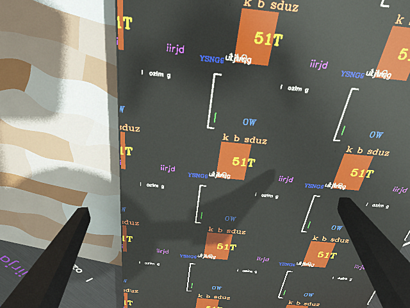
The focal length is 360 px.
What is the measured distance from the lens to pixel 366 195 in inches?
6.55

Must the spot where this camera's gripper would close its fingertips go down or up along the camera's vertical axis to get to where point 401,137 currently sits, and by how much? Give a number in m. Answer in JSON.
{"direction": "up", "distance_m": 0.025}

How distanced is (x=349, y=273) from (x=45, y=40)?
190 millimetres

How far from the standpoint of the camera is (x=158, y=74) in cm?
13.5

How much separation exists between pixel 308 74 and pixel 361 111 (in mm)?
28

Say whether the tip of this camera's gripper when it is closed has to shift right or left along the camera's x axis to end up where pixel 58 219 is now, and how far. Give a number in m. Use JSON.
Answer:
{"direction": "left", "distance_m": 0.086}

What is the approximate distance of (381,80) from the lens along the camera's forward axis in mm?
136

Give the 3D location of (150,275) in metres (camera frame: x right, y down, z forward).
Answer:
(-0.030, 0.067, 0.198)

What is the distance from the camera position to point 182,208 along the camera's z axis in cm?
17.1

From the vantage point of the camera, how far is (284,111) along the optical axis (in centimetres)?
14.3

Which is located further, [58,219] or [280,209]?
[58,219]

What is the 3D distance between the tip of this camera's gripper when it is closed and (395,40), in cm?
8.8

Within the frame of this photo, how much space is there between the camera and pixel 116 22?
0.414ft

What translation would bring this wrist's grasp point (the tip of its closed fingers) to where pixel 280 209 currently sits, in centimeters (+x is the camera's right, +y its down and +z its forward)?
(3.4, 0.9, 5.1)

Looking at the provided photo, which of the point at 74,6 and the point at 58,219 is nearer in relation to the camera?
the point at 74,6

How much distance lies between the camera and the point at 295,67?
0.133 m

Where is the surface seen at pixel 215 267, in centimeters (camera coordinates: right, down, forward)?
(0.6, 6.2, 19.4)

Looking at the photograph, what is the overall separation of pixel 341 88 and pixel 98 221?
14.6 cm

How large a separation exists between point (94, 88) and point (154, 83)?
38 millimetres

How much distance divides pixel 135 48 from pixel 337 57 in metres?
0.074

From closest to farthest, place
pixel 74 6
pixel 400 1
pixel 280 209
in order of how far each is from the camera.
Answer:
pixel 400 1 → pixel 74 6 → pixel 280 209

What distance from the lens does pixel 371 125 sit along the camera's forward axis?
0.146 metres

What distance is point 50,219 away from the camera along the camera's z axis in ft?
0.667

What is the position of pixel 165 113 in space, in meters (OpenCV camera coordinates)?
(-0.016, -0.016, 0.144)

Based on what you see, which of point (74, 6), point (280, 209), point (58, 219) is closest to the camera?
point (74, 6)

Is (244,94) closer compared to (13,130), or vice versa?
(244,94)

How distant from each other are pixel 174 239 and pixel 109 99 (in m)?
0.076
